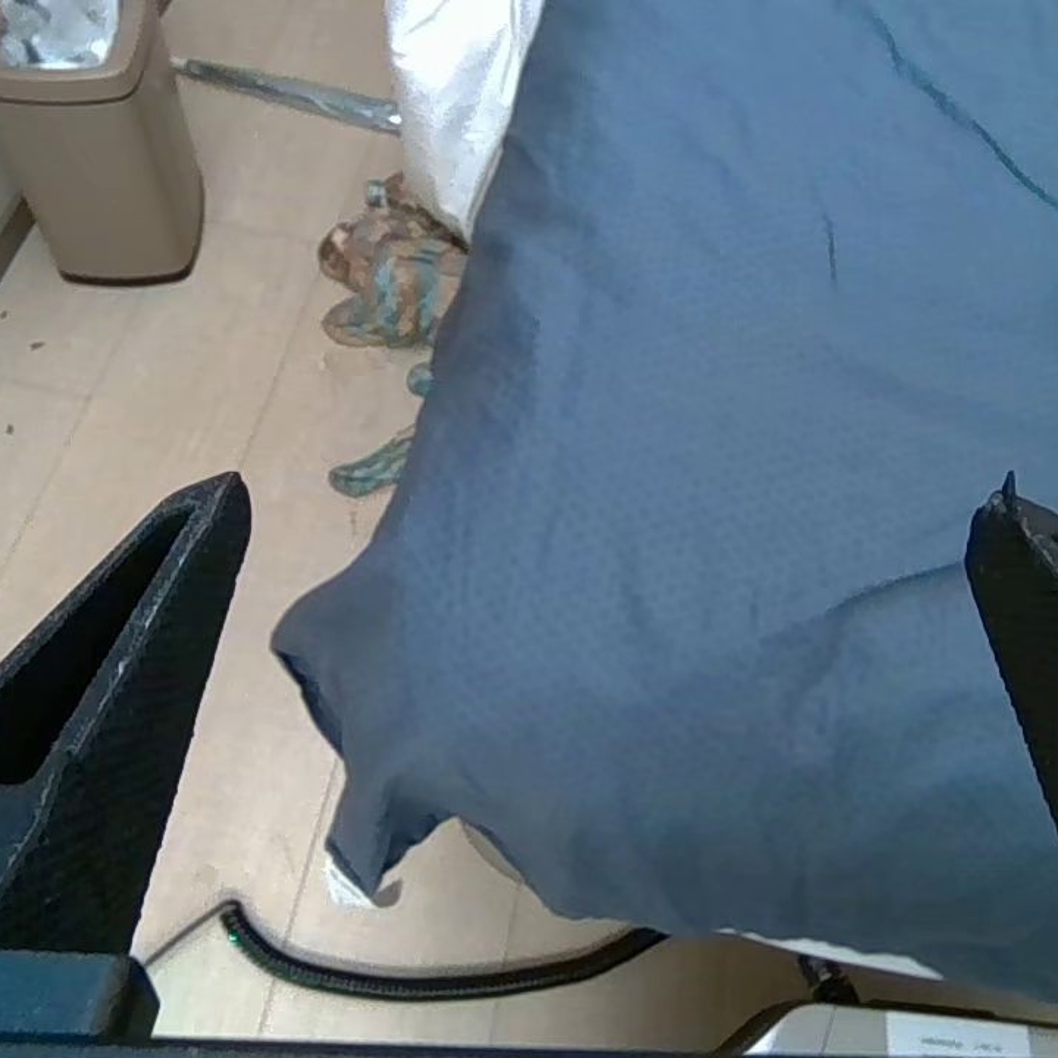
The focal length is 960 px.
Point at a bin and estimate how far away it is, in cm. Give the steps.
Pixel: (91, 122)
Edges: (7, 156), (182, 111)
Size in the image = √((182 - 7)² + (156 - 111)²) = 181 px
Actual size ≈ 19.8 cm
Distance from the camera = focal length × actual size / size in the image = 960 × 19.8 / 181 = 105.0 cm
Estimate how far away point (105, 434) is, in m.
1.13
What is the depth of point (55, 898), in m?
0.08
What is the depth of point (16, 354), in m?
1.17
